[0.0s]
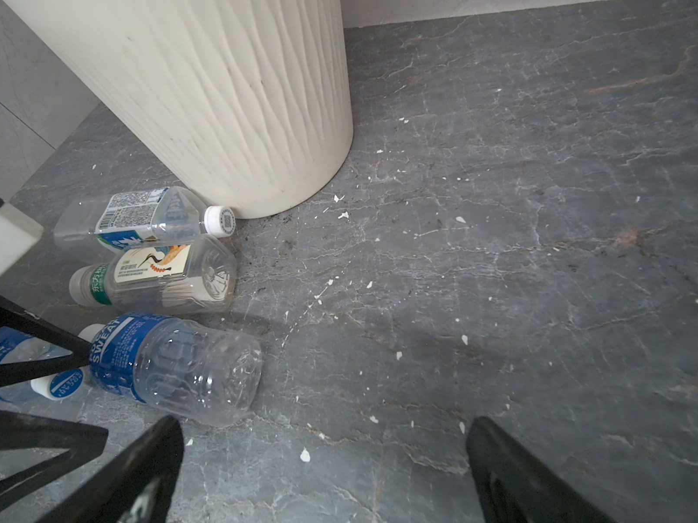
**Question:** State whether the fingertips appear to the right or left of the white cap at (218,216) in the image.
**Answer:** right

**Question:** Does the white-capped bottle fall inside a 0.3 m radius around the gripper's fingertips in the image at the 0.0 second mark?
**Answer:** yep

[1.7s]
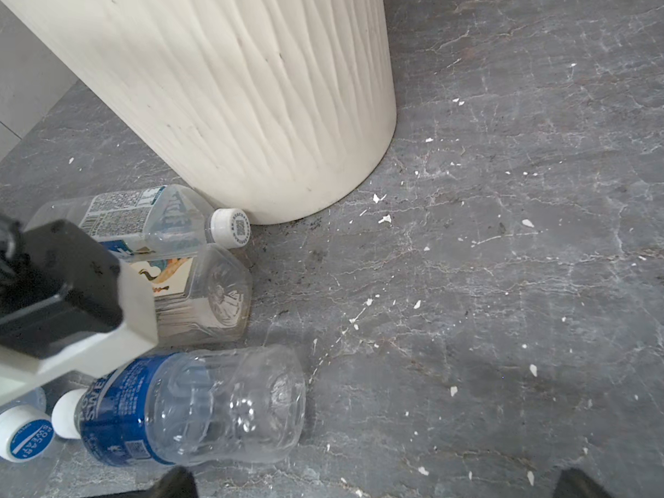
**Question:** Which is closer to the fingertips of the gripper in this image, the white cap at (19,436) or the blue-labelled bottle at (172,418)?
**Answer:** the blue-labelled bottle

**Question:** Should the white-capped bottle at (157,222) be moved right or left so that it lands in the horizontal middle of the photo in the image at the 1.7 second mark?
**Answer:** right

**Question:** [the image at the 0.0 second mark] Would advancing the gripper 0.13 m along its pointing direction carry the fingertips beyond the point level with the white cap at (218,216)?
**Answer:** nope

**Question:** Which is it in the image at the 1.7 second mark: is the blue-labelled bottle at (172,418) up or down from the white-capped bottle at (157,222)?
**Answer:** down

